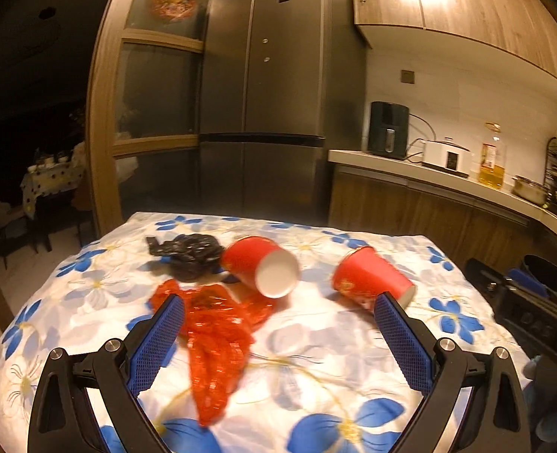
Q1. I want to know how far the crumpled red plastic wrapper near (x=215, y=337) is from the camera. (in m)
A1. 0.158 m

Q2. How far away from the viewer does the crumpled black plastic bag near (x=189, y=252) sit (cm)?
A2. 28.6 cm

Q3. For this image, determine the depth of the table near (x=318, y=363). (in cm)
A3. 18.2 cm

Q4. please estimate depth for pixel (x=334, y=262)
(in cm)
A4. 35.7 cm

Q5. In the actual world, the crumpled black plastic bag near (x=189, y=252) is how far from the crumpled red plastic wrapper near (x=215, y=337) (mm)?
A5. 154 mm

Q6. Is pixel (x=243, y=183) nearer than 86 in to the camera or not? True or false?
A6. true

